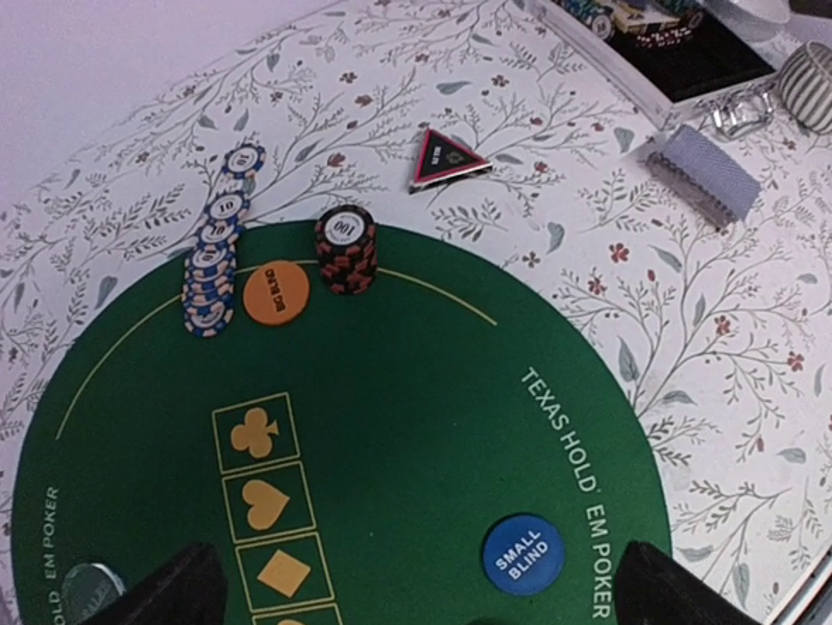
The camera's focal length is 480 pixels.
Question: In the camera's view, would moving the gripper a little to the right bring it sideways nearer to the orange disc?
Answer: No

Question: With sorted(objs, key=lambda o: -o.x), would the orange disc appear after or before a detection at the image's centre column?
Answer: After

